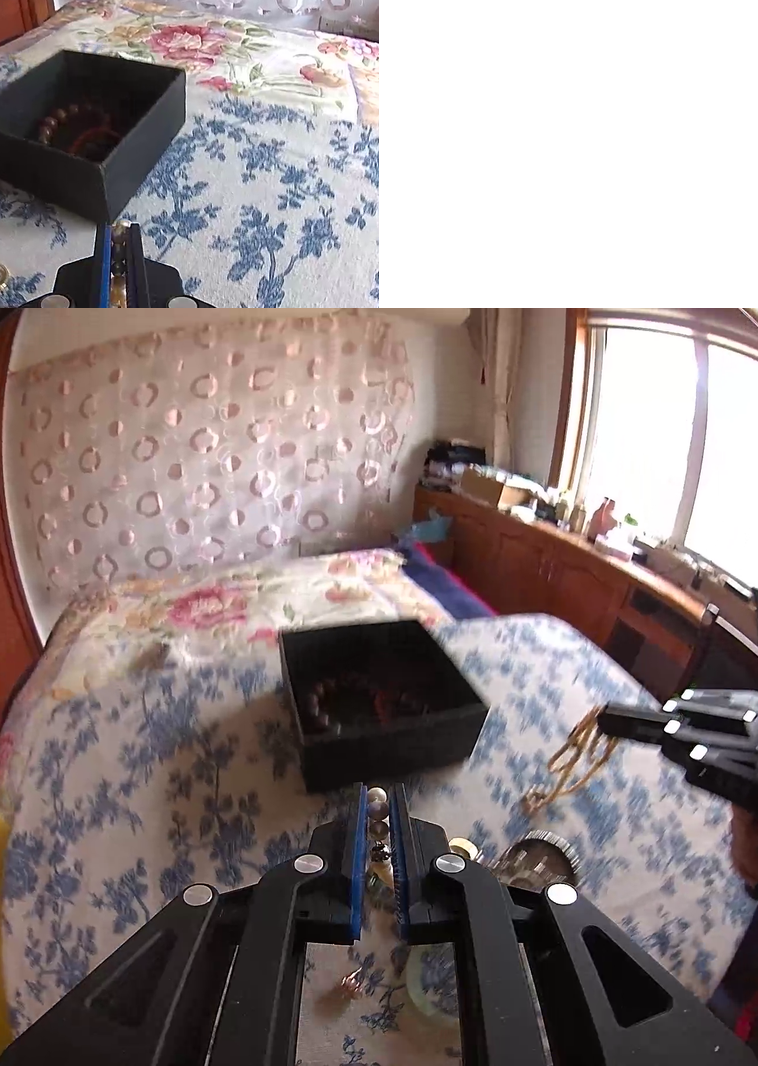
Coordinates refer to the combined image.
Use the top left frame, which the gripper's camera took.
d(the black open box at (x=85, y=128), the spot at pixel (x=161, y=281)) = 23.3cm
real distance the spot at pixel (x=84, y=244) to the spot at pixel (x=191, y=17) = 126.3cm
the spot at pixel (x=161, y=281) distance from viewpoint = 9.2cm
the spot at pixel (x=224, y=283) distance from lens = 20.4cm
the black open box at (x=85, y=128) distance from viewpoint = 30.2cm
the spot at pixel (x=137, y=1) to the spot at pixel (x=107, y=141) depth separation = 110.6cm
